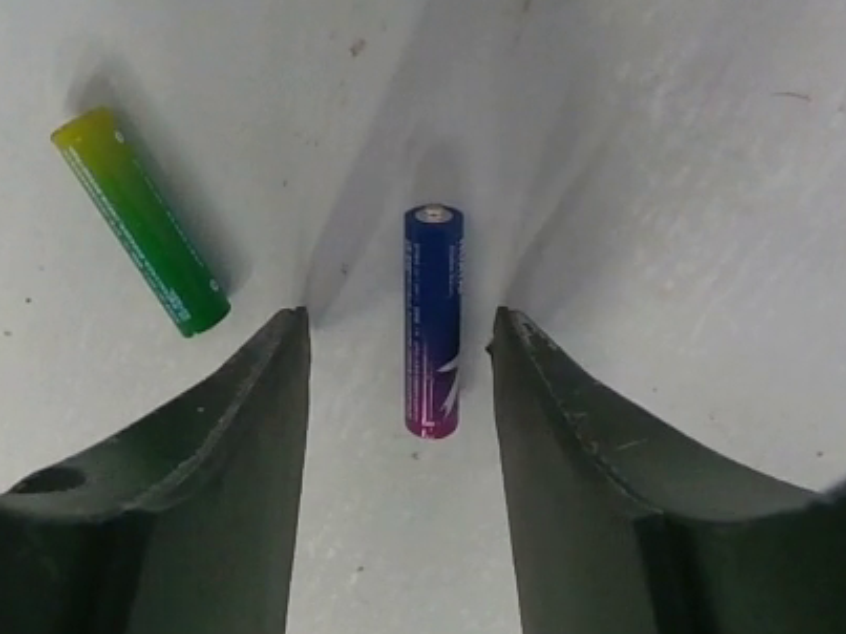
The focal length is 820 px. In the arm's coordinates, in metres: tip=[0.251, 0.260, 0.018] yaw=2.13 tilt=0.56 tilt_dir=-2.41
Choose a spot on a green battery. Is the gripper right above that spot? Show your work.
Green battery: at (93, 143)
Where the gripper would land: (401, 327)
Offset right in the picture ≈ -0.053 m
Offset up in the picture ≈ 0.034 m
Picture right, in the arm's axes = (cos(yaw), sin(yaw)) = (cos(2.13), sin(2.13)) = (-0.531, 0.848)
Picture up, in the arm's axes = (-sin(yaw), cos(yaw)) = (-0.848, -0.531)
Move = offset right * picture right + offset up * picture up = -0.053 * (-0.531, 0.848) + 0.034 * (-0.848, -0.531) = (-0.001, -0.063) m
Target = tip + move = (0.251, 0.260) + (-0.001, -0.063) = (0.250, 0.197) m
Distance to move = sqrt((-0.001)^2 + (-0.063)^2) = 0.063 m
Lined up (within 0.02 m)? 0.063 >= 0.02, so no
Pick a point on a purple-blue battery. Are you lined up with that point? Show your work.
Purple-blue battery: at (433, 227)
Where the gripper would land: (401, 327)
Offset right in the picture ≈ 0.006 m
Offset up in the picture ≈ 0.020 m
Picture right, in the arm's axes = (cos(yaw), sin(yaw)) = (cos(2.13), sin(2.13)) = (-0.531, 0.848)
Picture up, in the arm's axes = (-sin(yaw), cos(yaw)) = (-0.848, -0.531)
Move = offset right * picture right + offset up * picture up = 0.006 * (-0.531, 0.848) + 0.020 * (-0.848, -0.531) = (-0.020, -0.006) m
Target = tip + move = (0.251, 0.260) + (-0.020, -0.006) = (0.231, 0.254) m
Distance to move = sqrt((-0.020)^2 + (-0.006)^2) = 0.021 m
Lined up (within 0.02 m)? 0.021 >= 0.02, so no
